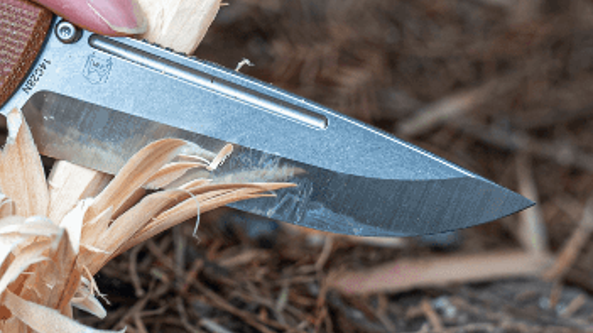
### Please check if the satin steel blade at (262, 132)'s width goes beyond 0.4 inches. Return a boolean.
True

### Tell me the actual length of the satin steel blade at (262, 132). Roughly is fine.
Best guess, 4 inches.

